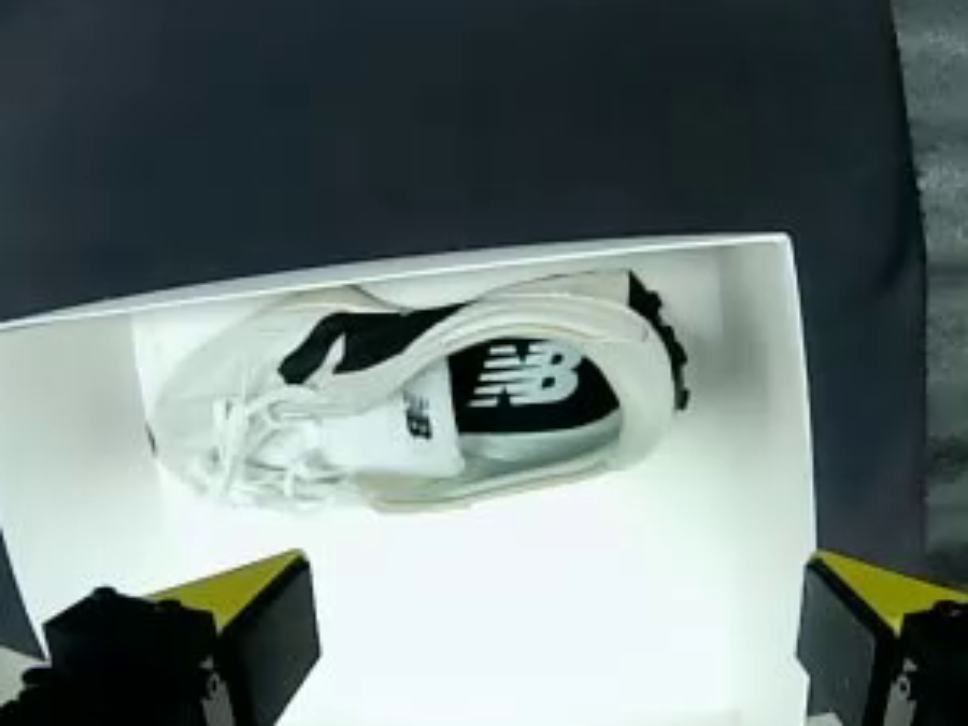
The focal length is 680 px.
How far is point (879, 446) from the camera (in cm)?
35.2
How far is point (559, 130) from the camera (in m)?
0.35
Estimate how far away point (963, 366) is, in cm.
34.5
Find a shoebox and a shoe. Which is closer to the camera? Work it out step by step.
Shoebox: pixel (550, 695), depth: about 37.9 cm
Shoe: pixel (343, 395), depth: about 29.2 cm
Comparison: 29.2 < 37.9
Closer: shoe
